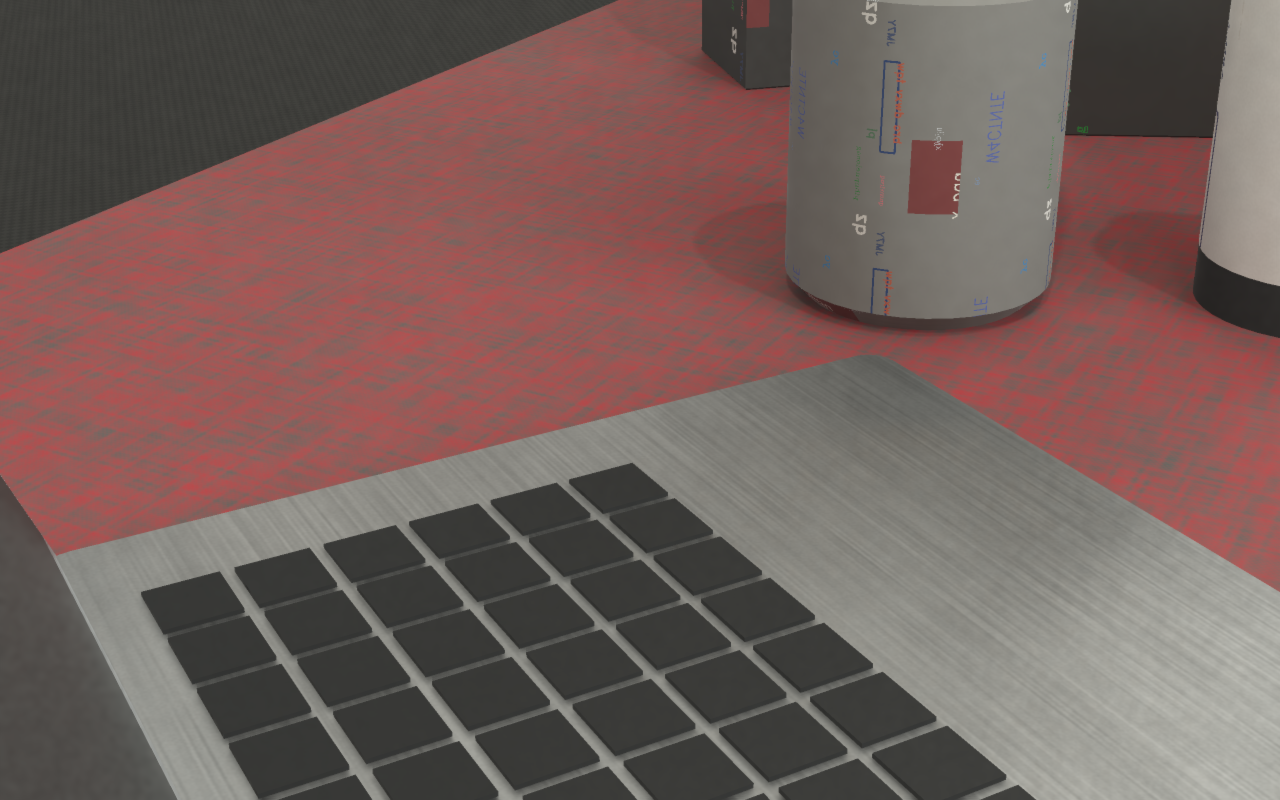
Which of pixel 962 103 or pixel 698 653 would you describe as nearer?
pixel 698 653

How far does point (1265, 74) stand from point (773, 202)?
0.575 feet

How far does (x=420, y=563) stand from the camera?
14.42 inches

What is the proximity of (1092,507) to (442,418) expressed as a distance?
0.163 meters

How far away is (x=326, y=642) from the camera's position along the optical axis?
339mm

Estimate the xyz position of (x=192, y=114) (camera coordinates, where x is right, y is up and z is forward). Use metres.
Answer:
(-0.972, 0.620, 3.905)

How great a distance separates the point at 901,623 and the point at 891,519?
0.133 feet

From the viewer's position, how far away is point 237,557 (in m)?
0.369

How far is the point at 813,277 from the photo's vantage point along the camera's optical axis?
508 millimetres

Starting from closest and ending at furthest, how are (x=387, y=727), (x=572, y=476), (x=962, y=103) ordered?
(x=387, y=727), (x=572, y=476), (x=962, y=103)

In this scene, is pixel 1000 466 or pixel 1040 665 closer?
pixel 1040 665

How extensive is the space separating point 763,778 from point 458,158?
15.12 inches

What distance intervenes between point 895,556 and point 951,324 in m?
0.146

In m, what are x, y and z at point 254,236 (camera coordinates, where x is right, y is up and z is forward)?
(-0.123, 0.052, 0.574)

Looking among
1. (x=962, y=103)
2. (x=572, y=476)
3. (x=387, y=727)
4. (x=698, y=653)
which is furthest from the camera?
(x=962, y=103)

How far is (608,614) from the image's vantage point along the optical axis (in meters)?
0.347

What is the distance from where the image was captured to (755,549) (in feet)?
1.217

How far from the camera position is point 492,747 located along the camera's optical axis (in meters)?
0.309

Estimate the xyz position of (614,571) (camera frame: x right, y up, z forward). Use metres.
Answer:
(-0.005, -0.034, 0.361)

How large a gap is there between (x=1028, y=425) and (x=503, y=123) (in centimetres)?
30.0

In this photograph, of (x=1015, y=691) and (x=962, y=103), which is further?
(x=962, y=103)

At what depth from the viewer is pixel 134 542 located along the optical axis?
37.5cm

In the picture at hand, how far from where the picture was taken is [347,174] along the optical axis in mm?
630
